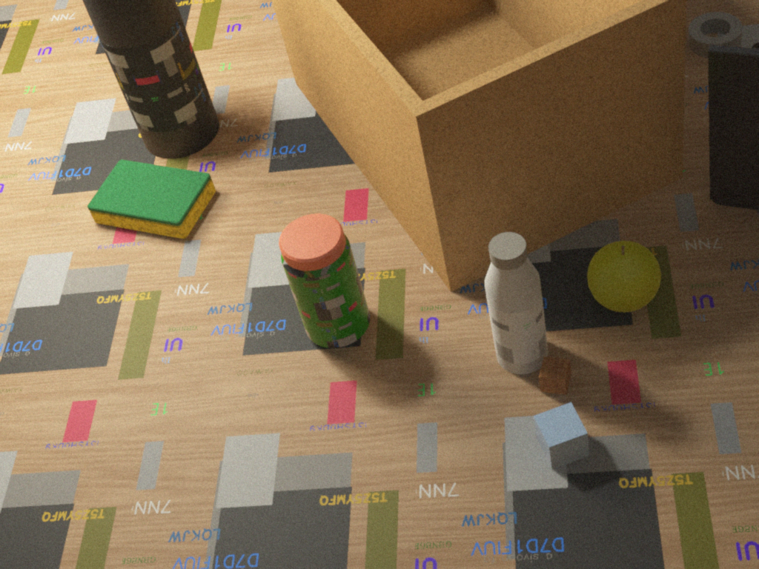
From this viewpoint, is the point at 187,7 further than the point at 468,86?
Yes

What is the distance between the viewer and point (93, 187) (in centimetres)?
131.8

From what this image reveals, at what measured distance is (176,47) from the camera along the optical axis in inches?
48.62

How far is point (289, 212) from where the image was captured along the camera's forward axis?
1237 millimetres

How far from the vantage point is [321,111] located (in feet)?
4.30

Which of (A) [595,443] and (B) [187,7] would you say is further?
(B) [187,7]

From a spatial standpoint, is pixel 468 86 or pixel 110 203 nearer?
pixel 468 86

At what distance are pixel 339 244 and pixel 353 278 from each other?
0.05 metres

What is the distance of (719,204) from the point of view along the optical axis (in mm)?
1138

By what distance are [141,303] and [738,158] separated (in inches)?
23.09

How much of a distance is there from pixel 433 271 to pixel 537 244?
10.2cm

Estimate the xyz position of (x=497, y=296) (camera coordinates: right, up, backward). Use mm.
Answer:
(97, -10, -980)

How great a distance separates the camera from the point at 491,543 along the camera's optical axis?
3.110 feet

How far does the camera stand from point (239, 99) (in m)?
1.38

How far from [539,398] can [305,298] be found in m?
0.22

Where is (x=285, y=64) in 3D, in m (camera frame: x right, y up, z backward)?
(-0.110, 0.258, -1.402)

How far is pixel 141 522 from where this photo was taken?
1.02 meters
